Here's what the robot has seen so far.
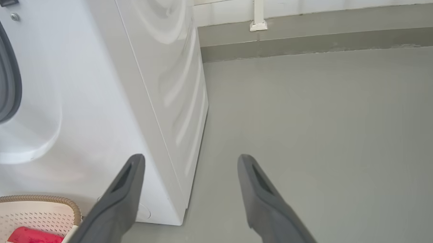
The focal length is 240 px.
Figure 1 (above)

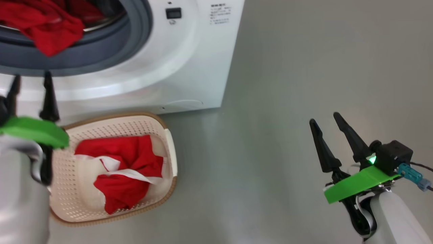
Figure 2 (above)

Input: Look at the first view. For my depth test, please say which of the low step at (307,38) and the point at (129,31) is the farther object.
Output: the low step at (307,38)
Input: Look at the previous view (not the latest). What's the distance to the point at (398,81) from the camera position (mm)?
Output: 711 mm
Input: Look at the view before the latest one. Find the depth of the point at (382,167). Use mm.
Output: 509 mm
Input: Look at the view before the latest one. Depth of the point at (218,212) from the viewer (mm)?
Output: 470 mm
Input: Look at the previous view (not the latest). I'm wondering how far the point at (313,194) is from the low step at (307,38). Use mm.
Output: 593 mm
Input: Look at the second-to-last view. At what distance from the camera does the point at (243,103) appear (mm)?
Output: 723 mm
